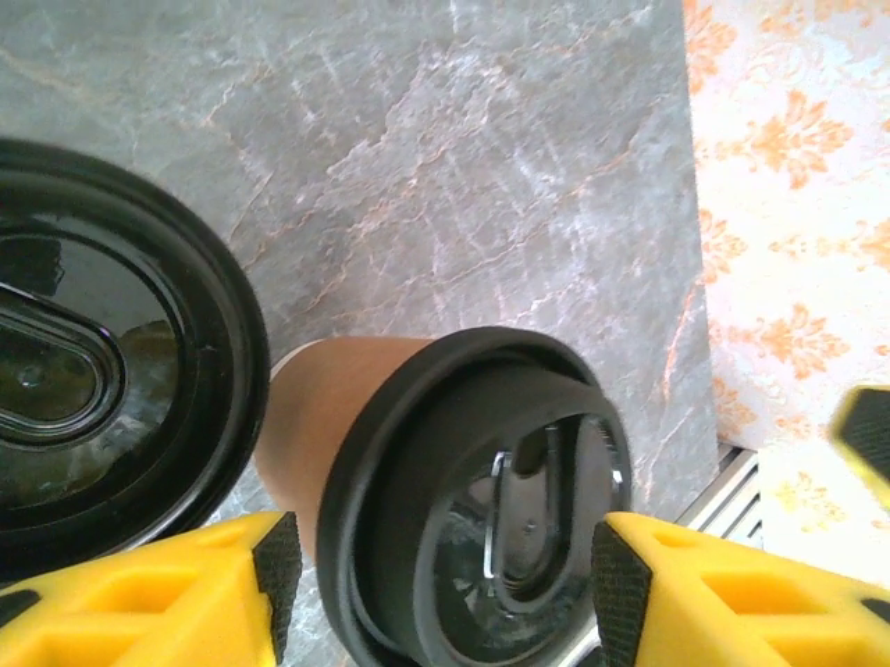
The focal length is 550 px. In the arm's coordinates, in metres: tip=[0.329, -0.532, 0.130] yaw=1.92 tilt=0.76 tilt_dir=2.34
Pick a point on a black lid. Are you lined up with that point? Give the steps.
Black lid: at (477, 473)
Where the gripper would land if lowered vertically: (413, 517)
Gap right in the picture ≈ 0.014 m
Gap up in the picture ≈ 0.006 m
Picture right, in the arm's axes = (cos(yaw), sin(yaw)) = (cos(1.92), sin(1.92)) = (-0.342, 0.940)
Picture up, in the arm's axes = (-sin(yaw), cos(yaw)) = (-0.940, -0.342)
Move = gap right × picture right + gap up × picture up = 0.014 × (-0.342, 0.940) + 0.006 × (-0.940, -0.342) = (-0.010, 0.011) m
Target = tip + move = (0.329, -0.532) + (-0.010, 0.011) = (0.319, -0.521) m
Length of the move = √((-0.010)² + 0.011²) = 0.015 m
Lined up (within 0.02 m)? 0.015 < 0.02, so yes
